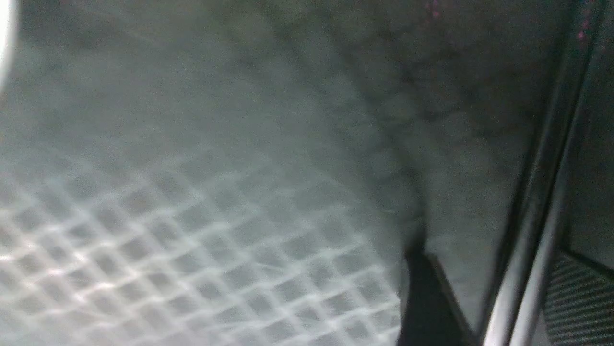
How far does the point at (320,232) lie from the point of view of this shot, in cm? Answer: 11.0cm.
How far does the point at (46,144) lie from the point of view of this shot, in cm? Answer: 10.4cm.
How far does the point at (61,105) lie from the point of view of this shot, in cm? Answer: 10.0cm.
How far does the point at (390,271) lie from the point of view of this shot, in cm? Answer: 11.5cm.
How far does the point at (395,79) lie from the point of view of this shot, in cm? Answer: 9.4cm.
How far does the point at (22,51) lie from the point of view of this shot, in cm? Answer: 9.5cm.
